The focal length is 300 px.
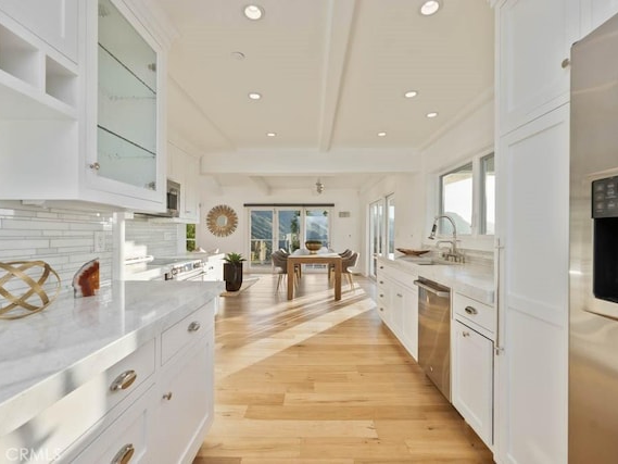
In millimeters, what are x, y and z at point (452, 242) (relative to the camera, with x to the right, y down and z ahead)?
(1505, 115, 3100)

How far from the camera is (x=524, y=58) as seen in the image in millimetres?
1284

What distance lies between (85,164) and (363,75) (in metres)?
2.06

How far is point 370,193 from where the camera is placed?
7761mm

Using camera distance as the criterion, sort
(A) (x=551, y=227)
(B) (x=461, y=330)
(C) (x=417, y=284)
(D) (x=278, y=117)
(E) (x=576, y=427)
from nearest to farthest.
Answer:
1. (E) (x=576, y=427)
2. (A) (x=551, y=227)
3. (B) (x=461, y=330)
4. (C) (x=417, y=284)
5. (D) (x=278, y=117)

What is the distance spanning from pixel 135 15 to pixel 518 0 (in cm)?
182

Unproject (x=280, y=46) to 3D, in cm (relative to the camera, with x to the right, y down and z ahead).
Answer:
(-19, -126, 201)

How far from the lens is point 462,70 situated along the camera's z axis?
7.51 ft

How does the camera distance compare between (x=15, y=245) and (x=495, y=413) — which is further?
(x=495, y=413)

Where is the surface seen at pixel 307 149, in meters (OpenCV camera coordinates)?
(-0.02, -1.24, 4.44)

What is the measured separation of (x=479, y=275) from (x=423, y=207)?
7.21 ft

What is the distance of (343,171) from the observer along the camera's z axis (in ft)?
14.7

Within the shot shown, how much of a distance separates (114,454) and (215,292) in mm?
796

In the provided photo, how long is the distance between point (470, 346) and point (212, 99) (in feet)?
9.59

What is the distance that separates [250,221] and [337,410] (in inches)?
292

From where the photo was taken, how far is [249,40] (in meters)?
1.96

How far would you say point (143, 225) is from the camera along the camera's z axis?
3282mm

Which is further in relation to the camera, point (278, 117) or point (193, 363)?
point (278, 117)

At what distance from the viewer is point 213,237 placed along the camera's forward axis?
8.90 meters

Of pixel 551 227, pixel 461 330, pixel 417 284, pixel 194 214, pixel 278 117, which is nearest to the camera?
pixel 551 227

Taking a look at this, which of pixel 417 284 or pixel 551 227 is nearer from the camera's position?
pixel 551 227

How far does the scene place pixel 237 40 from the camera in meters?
1.96

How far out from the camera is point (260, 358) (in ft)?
9.10
